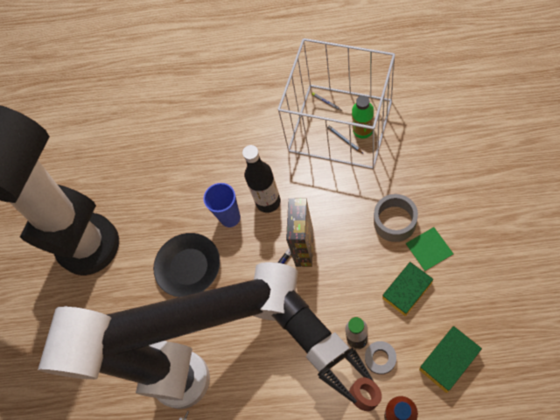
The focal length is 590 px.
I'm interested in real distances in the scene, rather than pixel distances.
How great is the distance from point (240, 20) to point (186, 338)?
0.860 metres

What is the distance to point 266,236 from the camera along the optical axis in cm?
134.7

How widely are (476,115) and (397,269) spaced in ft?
1.432

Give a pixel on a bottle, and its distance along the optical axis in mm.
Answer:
(356, 333), 1111 mm

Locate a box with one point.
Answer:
(299, 232)

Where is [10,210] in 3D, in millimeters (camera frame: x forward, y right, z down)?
(1464, -647, 1)

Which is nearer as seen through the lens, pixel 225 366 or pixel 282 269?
pixel 282 269

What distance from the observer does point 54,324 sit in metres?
0.927

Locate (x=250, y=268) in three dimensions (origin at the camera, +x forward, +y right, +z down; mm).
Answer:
(1321, -65, 129)

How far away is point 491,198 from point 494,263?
0.155 m

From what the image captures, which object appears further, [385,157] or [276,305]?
[385,157]

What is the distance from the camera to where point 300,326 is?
112.0 cm

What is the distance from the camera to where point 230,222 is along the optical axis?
4.391 feet

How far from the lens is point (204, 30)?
161.7 centimetres

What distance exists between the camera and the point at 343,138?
55.69 inches

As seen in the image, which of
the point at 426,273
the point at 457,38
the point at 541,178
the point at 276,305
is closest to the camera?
the point at 276,305

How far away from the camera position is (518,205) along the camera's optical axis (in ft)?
4.251

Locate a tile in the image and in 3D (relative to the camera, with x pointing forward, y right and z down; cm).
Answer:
(429, 248), at (128.0, 32.5, 8.5)

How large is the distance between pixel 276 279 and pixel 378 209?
0.957 feet

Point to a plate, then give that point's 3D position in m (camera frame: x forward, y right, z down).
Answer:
(186,264), at (1.341, -0.208, 0.122)

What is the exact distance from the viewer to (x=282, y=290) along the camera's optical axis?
1145 millimetres
